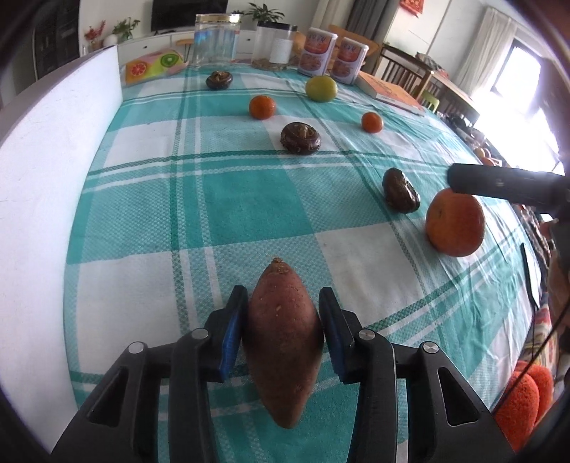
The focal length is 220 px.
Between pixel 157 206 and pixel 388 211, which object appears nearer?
pixel 157 206

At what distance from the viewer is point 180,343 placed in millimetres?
67

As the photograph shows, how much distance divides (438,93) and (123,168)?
12.165 feet

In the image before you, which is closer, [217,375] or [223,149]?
[217,375]

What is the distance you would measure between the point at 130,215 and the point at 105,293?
0.062 metres

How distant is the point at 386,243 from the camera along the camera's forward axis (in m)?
0.173

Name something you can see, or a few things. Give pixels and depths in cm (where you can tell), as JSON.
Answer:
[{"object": "white box wall", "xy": [46, 171]}, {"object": "reddish-brown sweet potato", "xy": [281, 342], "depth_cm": 8.4}, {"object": "teal checked tablecloth", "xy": [249, 199], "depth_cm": 16.7}]

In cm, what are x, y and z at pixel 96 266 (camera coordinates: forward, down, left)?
(11.0, 2.1, 12.8)

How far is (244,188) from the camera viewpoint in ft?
0.566

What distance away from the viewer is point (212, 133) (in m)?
0.206

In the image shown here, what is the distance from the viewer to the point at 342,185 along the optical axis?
200 millimetres

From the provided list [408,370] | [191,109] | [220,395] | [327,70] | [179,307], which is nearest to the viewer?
[408,370]

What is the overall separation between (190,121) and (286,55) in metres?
0.308

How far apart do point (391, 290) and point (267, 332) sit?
0.109 m

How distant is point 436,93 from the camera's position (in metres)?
2.051

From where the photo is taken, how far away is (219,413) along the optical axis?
0.087 meters

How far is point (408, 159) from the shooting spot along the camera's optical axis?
10.78 inches

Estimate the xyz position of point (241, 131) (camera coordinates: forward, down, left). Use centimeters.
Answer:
(21.6, -11.2, 4.4)
